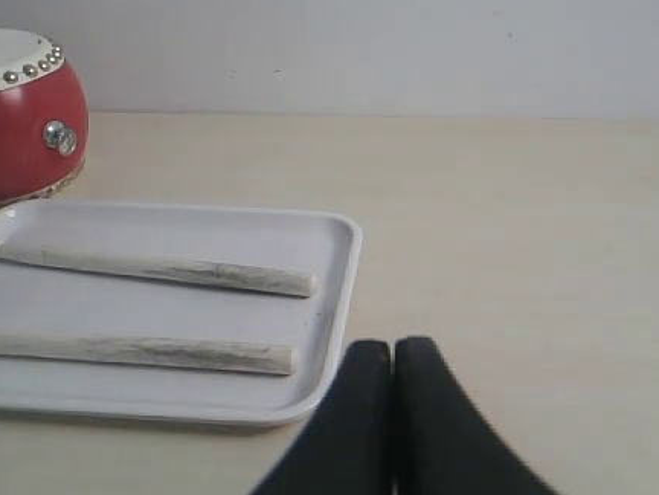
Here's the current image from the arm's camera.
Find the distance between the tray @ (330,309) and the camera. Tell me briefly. Depth: 45.2 cm.
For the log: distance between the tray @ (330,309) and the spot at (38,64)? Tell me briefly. Roughly 27.5 cm.
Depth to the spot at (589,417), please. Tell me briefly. Around 37.5 cm.
